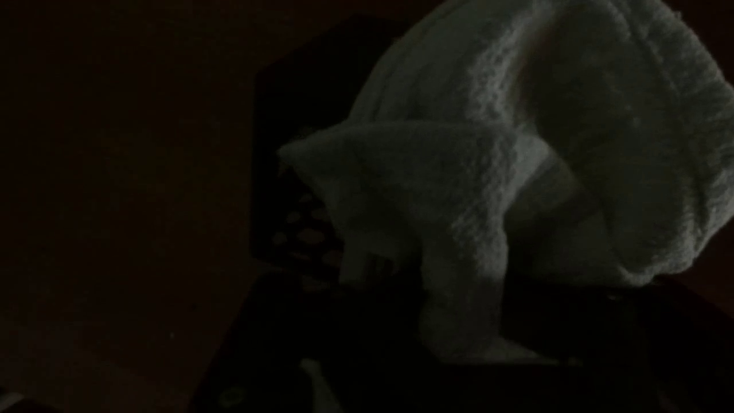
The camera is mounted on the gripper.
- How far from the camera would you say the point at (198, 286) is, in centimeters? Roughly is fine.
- 32 centimeters.
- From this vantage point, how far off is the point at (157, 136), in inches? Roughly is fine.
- 12 inches.
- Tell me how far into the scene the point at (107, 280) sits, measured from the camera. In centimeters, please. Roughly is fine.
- 33 centimeters.
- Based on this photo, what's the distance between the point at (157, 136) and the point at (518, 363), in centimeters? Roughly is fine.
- 29 centimeters.
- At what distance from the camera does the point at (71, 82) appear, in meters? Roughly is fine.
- 0.30 meters.
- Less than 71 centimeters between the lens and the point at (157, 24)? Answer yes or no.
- Yes.
